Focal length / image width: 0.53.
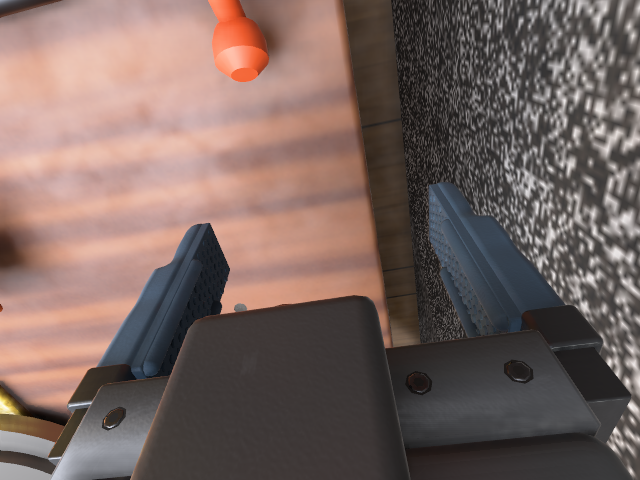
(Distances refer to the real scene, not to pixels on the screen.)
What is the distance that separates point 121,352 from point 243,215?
5.42 inches

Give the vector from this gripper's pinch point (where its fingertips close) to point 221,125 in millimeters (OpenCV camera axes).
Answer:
(-56, -60, 40)

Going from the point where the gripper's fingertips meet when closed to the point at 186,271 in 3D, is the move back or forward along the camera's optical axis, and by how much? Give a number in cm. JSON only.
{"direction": "back", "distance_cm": 3.1}

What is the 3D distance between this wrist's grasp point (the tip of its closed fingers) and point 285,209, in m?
0.07

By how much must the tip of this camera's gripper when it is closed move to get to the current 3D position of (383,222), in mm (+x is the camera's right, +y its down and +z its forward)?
(194, -49, 913)

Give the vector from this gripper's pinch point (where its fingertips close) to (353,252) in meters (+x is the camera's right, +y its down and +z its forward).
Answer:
(0.022, 0.013, 0.084)

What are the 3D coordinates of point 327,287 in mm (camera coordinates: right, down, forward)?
(6, 35, 259)

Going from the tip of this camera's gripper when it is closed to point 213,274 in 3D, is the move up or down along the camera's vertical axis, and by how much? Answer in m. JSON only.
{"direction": "down", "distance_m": 0.019}

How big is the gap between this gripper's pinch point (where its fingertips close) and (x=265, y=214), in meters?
0.08

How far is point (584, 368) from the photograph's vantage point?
71 mm

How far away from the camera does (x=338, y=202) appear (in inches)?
8.77

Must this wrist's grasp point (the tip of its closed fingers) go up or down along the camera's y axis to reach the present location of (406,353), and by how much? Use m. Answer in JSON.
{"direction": "down", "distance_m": 0.027}

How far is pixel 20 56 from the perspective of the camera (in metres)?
0.18

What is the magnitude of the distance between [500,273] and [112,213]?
227mm

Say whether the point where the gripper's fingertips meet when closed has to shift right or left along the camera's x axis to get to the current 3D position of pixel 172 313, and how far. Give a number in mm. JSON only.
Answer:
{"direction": "left", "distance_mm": 47}

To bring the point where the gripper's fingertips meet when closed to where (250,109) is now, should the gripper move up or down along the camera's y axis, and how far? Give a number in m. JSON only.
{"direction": "up", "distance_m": 0.068}

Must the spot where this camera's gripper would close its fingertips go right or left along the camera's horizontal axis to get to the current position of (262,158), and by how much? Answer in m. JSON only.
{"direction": "left", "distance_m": 0.035}

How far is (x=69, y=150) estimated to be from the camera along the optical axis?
0.674 feet

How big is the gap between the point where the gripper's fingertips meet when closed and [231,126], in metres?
0.09

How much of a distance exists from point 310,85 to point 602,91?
0.596ft
